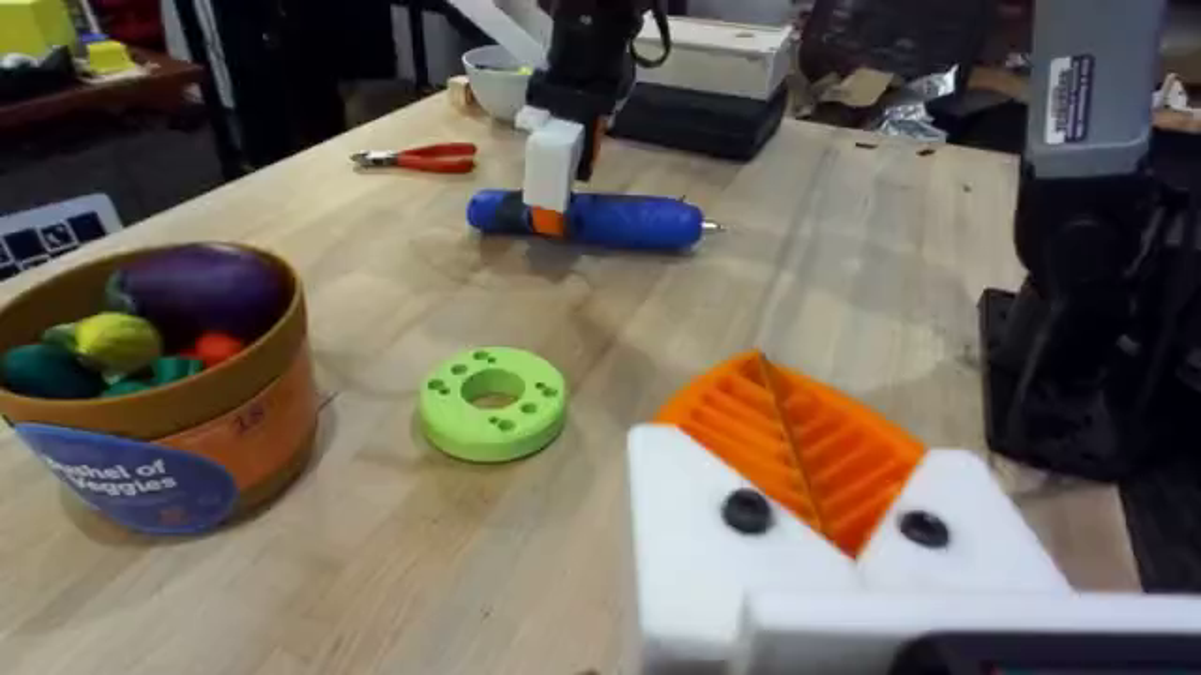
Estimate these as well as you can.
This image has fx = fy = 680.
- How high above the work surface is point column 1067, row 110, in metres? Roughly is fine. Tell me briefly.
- Point column 1067, row 110 is 0.18 m above the work surface.
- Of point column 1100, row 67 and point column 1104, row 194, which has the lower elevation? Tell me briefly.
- The one that's lower is point column 1104, row 194.
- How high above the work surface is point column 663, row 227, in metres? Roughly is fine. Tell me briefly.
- Point column 663, row 227 is 0.03 m above the work surface.
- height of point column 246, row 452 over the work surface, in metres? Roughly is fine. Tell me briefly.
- Point column 246, row 452 is 0.05 m above the work surface.
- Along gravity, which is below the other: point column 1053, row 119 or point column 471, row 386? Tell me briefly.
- Of point column 1053, row 119 and point column 471, row 386, point column 471, row 386 is lower.
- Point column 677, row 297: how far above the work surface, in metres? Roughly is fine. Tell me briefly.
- Relative to the work surface, the height of point column 677, row 297 is 0.00 m.
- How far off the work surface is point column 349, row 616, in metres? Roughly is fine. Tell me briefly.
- Point column 349, row 616 is 0.00 m above the work surface.
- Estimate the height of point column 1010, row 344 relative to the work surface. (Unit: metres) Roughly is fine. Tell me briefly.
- Measured up from the work surface, point column 1010, row 344 is at 0.02 m.
